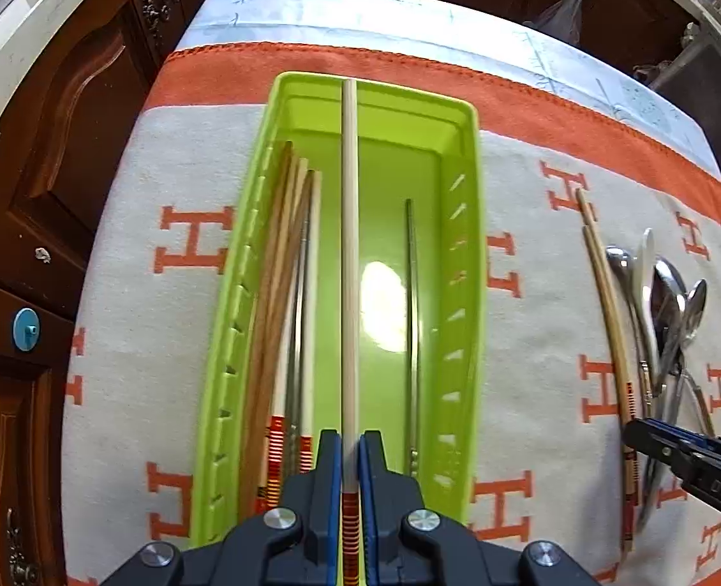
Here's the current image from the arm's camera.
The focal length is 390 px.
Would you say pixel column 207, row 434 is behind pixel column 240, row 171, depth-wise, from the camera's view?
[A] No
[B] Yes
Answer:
[A] No
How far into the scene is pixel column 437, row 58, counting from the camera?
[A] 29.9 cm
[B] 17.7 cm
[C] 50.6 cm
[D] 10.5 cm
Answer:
[A] 29.9 cm
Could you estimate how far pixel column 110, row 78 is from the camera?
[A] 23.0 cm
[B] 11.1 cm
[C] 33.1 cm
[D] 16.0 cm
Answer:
[C] 33.1 cm
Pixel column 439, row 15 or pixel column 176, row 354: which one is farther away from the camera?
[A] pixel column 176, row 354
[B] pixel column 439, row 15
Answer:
[B] pixel column 439, row 15
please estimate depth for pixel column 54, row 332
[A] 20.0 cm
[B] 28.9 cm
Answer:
[B] 28.9 cm
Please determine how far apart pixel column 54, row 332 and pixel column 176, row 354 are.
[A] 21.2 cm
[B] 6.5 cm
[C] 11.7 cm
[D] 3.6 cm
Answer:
[A] 21.2 cm
